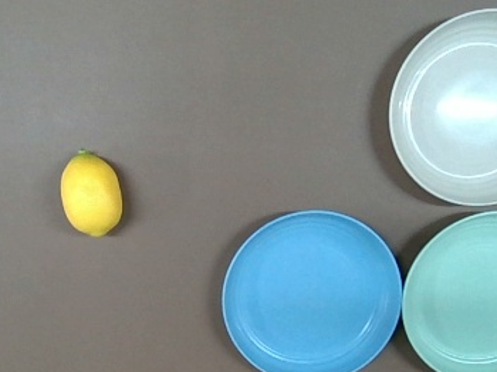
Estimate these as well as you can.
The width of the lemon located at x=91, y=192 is 6.1 cm.
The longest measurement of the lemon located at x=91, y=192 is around 8.7 cm.
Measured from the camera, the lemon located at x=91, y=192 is 56.1 cm away.
